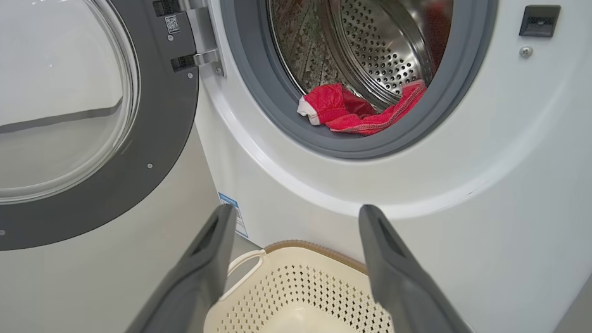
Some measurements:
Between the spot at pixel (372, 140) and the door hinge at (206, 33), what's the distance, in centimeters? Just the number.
30.1
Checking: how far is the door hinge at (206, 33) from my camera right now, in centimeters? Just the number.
47.7
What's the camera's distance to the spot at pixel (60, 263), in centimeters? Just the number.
74.2
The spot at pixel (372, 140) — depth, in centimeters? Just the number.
37.8
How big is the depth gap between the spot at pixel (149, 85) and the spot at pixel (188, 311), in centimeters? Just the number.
36.6
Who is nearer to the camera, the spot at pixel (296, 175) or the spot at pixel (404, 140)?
spot at pixel (404, 140)
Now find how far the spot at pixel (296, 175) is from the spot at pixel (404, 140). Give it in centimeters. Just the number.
19.9
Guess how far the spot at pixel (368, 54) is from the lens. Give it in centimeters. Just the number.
73.7
